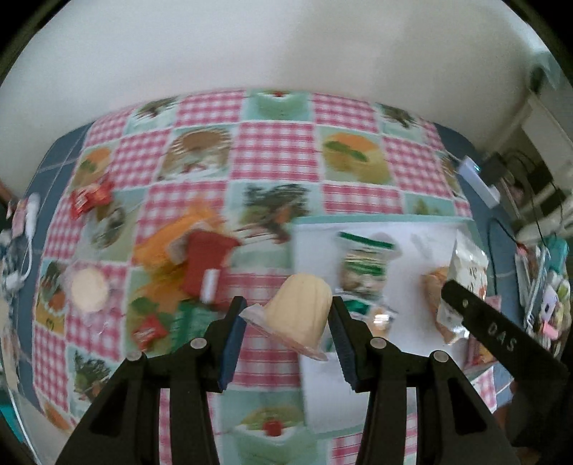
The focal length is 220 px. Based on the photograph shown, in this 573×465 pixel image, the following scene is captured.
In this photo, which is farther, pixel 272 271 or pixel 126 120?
pixel 126 120

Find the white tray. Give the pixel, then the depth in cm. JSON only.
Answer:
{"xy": [322, 393], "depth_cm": 18.8}

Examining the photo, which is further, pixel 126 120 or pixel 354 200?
pixel 126 120

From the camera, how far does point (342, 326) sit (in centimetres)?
8.6

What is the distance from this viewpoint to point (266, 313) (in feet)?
0.317

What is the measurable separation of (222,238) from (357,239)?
0.146 m

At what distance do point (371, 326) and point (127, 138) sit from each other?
0.487m

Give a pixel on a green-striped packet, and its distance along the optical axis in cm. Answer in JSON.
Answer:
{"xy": [365, 258], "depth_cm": 22.2}

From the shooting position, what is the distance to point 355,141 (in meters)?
0.320

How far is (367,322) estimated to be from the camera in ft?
0.623

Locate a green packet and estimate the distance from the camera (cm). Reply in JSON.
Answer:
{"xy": [193, 318], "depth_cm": 18.8}

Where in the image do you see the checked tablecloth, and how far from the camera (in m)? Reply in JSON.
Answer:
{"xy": [276, 153], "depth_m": 0.300}

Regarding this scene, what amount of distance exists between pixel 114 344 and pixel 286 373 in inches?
8.26

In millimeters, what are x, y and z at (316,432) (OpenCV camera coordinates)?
(33, 198, 168)

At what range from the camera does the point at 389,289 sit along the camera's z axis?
23.4 centimetres

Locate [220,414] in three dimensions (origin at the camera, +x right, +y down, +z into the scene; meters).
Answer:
(-0.069, 0.176, 0.173)

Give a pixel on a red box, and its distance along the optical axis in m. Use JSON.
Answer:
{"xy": [203, 264], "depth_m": 0.194}

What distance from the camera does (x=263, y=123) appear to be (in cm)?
31.9

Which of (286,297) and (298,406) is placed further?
(298,406)

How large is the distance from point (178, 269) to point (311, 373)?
18.2 cm

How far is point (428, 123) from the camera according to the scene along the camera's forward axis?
361 mm

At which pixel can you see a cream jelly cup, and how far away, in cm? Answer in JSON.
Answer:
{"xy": [299, 313], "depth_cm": 9.8}

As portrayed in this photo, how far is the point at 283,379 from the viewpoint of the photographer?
0.194 metres
